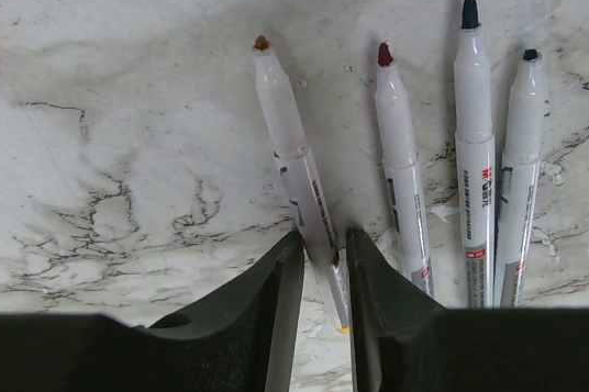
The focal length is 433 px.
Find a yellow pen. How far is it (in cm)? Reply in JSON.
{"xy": [280, 113], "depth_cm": 10.3}
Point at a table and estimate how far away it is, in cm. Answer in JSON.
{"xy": [123, 136], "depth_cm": 11.7}
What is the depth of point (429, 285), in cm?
15.6
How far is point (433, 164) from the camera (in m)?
0.12
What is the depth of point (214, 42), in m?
0.10
